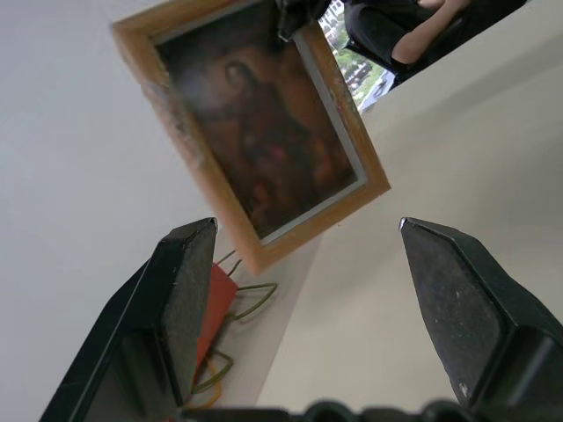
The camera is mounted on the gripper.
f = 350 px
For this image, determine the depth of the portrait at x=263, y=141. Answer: About 21.8 centimetres.
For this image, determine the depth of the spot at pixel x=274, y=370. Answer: About 28.7 centimetres.
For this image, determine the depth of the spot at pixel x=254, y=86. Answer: About 21.7 centimetres.
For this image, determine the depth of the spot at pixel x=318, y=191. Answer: About 23.2 centimetres.
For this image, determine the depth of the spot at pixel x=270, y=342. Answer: About 32.4 centimetres.
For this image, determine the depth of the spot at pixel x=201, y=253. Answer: About 8.9 centimetres.
